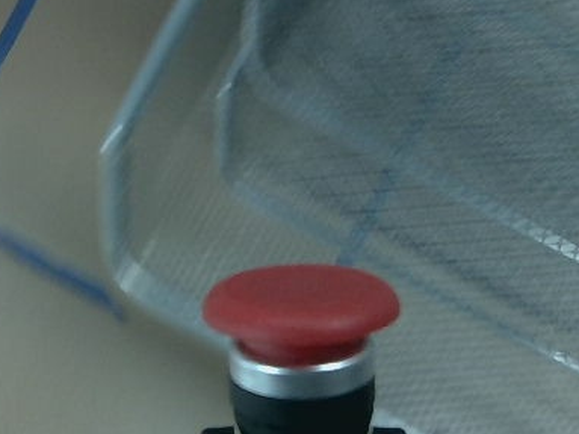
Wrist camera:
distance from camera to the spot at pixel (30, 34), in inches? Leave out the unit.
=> 16.6
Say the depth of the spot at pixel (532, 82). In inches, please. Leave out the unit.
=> 15.3
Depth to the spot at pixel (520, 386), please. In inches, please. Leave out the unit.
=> 15.3
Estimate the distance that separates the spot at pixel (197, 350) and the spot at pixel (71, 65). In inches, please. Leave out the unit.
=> 7.4
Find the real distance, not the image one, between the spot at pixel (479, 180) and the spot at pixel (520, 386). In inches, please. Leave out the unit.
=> 4.5
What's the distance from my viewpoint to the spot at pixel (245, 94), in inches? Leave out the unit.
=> 15.5
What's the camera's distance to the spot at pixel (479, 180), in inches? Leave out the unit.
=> 15.2
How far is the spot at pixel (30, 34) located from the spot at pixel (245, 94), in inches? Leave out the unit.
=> 5.6
